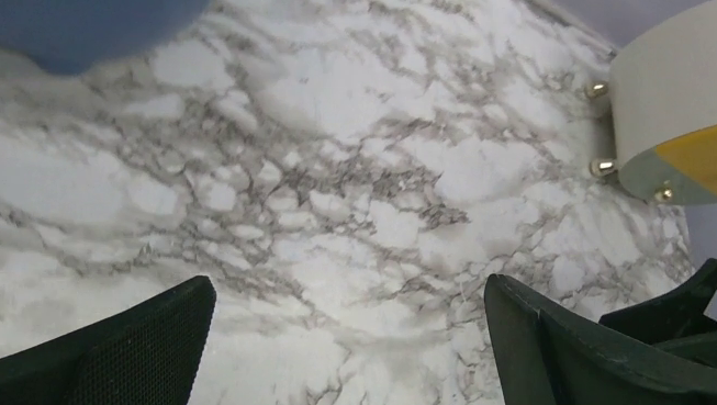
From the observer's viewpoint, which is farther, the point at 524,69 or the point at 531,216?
the point at 524,69

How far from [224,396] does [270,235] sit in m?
0.12

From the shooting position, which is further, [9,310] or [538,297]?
[9,310]

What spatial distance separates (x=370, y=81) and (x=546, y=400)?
38.7 cm

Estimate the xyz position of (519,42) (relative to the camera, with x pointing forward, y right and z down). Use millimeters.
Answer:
(623, 211, -209)

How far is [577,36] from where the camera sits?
724 mm

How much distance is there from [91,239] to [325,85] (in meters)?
0.22

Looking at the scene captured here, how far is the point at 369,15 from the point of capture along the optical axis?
47.3 centimetres

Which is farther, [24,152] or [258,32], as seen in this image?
[258,32]

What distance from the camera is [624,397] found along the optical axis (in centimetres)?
6.8

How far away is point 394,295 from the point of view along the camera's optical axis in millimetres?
407

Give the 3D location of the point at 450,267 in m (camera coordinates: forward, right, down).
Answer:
(0.454, 0.089, 0.063)

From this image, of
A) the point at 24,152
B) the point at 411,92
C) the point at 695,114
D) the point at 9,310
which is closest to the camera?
the point at 9,310

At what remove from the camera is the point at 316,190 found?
38.9 centimetres

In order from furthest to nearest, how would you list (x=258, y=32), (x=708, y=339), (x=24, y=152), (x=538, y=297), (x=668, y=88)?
(x=668, y=88)
(x=258, y=32)
(x=708, y=339)
(x=24, y=152)
(x=538, y=297)

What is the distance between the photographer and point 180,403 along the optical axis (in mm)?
121

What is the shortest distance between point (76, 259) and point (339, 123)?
0.23 meters

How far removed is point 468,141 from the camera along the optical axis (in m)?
0.51

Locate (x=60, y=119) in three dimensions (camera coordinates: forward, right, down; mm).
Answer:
(295, -181, -51)

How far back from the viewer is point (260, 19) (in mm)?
397

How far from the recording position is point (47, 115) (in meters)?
0.29

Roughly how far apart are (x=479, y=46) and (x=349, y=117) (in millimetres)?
232

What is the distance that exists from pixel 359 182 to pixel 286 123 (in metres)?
0.08
